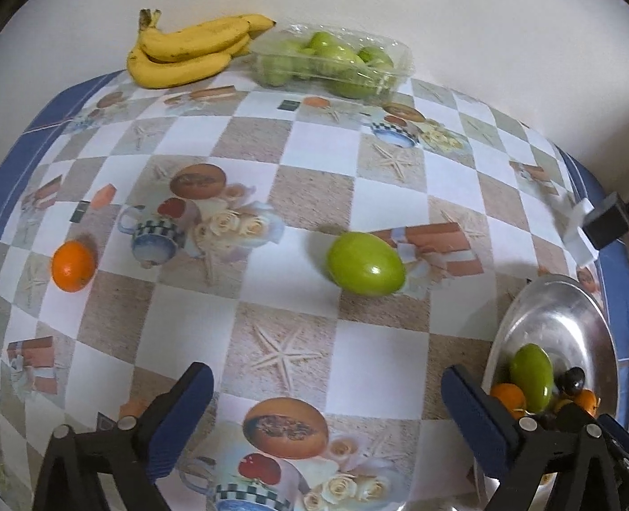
<question>Please identify which of the surface at x=125, y=379 and the surface at x=283, y=152 is nearest the camera. Return JSON.</question>
<answer>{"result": "surface at x=125, y=379"}</answer>
<question>I'd like to know the distance between the surface at x=283, y=152 and the surface at x=556, y=253. (Unit: m) Return JSON.</question>
<answer>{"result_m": 0.310}</answer>
<question>Straight-line distance, the surface at x=137, y=404 to the surface at x=125, y=379 (m)? Return JSON.</question>
<answer>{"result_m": 0.020}</answer>
<question>Depth reading at the surface at x=412, y=137 (m)? Return JSON.</question>
<answer>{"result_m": 0.259}</answer>
<question>Tell which is farther away: the surface at x=556, y=253 or the surface at x=344, y=301. Return JSON.</question>
<answer>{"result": "surface at x=556, y=253"}</answer>
<question>Find the distance between the surface at x=137, y=404 and the camera. (Unit: m) Return JSON.</question>
<answer>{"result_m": 0.135}</answer>
